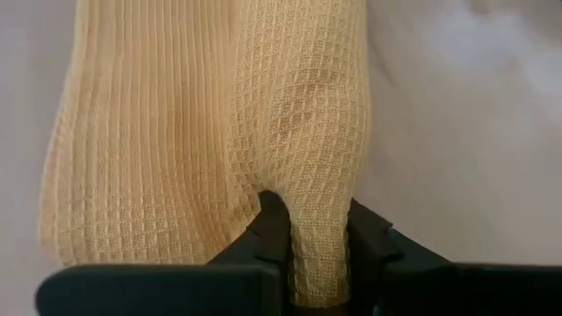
(1) What's the spacing between the jaw tips and the cloth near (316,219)?
Solution: 2.9 centimeters.
